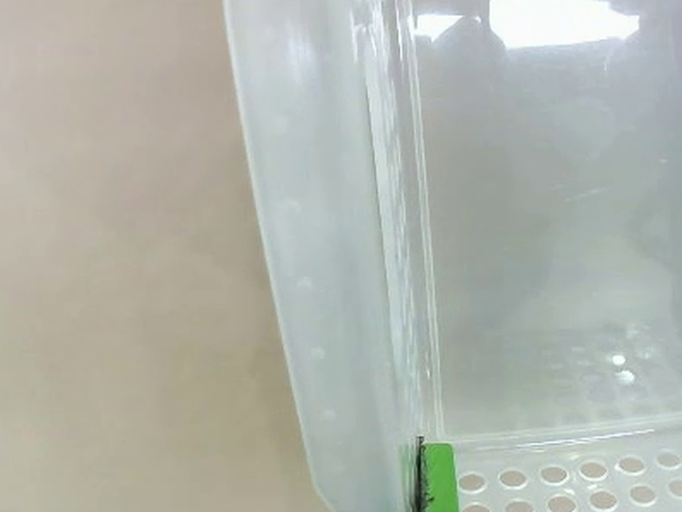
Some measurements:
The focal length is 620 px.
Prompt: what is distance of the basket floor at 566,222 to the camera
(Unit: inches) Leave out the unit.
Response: 7.0

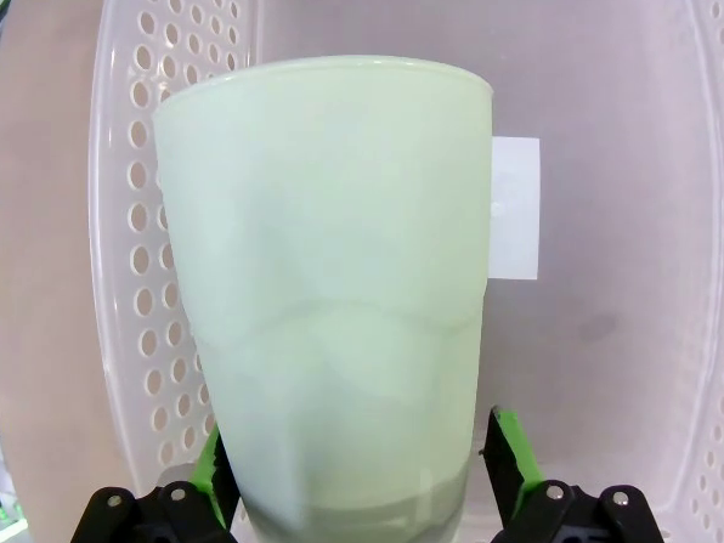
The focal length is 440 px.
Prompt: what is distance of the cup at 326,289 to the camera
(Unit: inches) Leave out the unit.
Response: 2.8

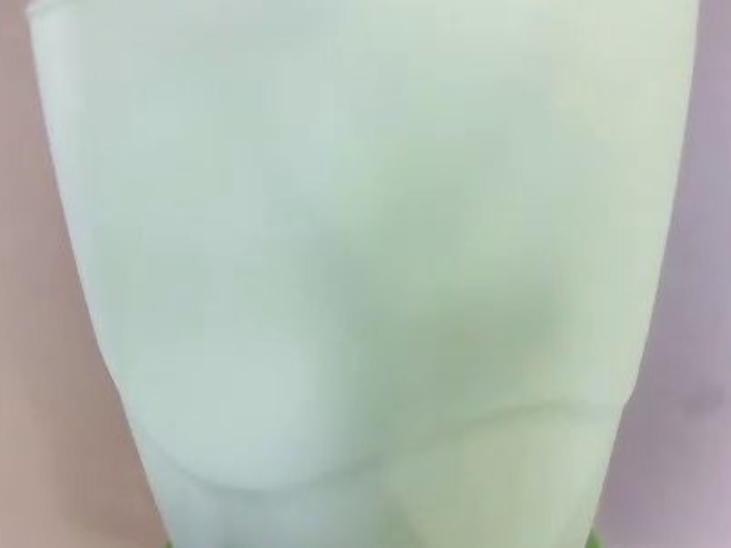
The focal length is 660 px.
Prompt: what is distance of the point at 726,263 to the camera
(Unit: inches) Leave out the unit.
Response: 7.7

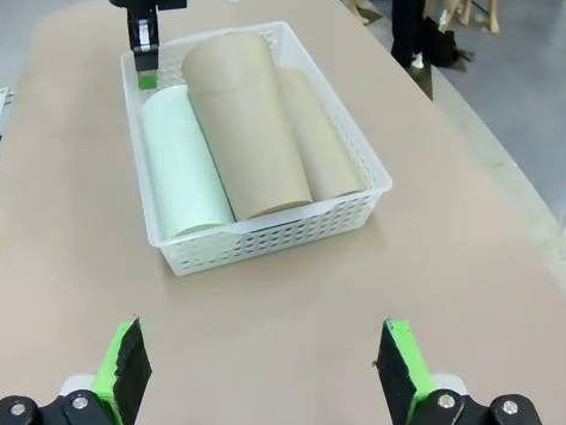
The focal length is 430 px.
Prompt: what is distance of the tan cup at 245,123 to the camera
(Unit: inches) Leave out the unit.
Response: 13.2

